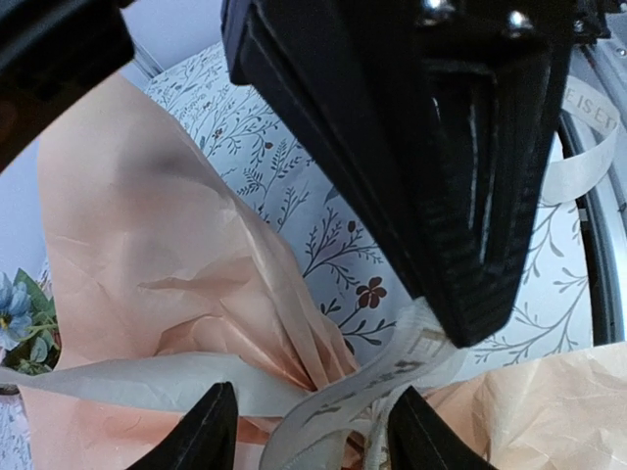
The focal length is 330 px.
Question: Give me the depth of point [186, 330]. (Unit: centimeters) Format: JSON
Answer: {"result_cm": 14.6}

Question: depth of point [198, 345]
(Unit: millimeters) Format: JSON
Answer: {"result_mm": 149}

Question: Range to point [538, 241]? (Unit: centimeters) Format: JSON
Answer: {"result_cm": 15.1}

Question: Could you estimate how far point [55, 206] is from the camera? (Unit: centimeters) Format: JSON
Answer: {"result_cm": 13.3}

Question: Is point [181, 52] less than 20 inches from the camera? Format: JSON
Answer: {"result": false}

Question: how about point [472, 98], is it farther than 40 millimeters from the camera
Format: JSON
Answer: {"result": true}

